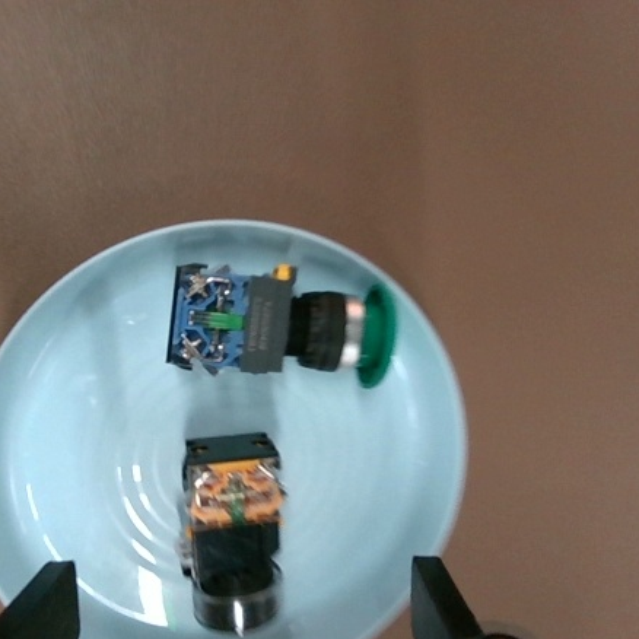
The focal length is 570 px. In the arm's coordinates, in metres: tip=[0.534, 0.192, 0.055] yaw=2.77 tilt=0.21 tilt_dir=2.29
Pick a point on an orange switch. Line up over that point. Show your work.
Orange switch: pixel (232, 527)
Spot straight below the gripper: (233, 512)
Offset right in the image ≈ -0.001 m
Offset up in the image ≈ -0.007 m
Image right, in the arm's axes = (cos(yaw), sin(yaw)) = (cos(2.77), sin(2.77)) = (-0.932, 0.363)
Image up, in the arm's axes = (-sin(yaw), cos(yaw)) = (-0.363, -0.932)
Move = offset right × image right + offset up × image up = -0.001 × (-0.932, 0.363) + (-0.007) × (-0.363, -0.932) = (0.003, 0.006) m
Target = tip + move = (0.534, 0.192) + (0.003, 0.006) = (0.537, 0.198) m
Length of the move = √(0.003² + 0.006²) = 0.007 m
Already lined up (within 0.02 m)? 0.007 < 0.02, so yes
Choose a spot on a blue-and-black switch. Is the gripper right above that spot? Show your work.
Blue-and-black switch: pixel (276, 326)
Spot straight below the gripper: (233, 512)
Offset right in the image ≈ 0.016 m
Offset up in the image ≈ 0.066 m
Image right, in the arm's axes = (cos(yaw), sin(yaw)) = (cos(2.77), sin(2.77)) = (-0.932, 0.363)
Image up, in the arm's axes = (-sin(yaw), cos(yaw)) = (-0.363, -0.932)
Move = offset right × image right + offset up × image up = 0.016 × (-0.932, 0.363) + 0.066 × (-0.363, -0.932) = (-0.039, -0.056) m
Target = tip + move = (0.534, 0.192) + (-0.039, -0.056) = (0.495, 0.136) m
Length of the move = √((-0.039)² + (-0.056)²) = 0.068 m
Lined up (within 0.02 m)? 0.068 ≥ 0.02, so no
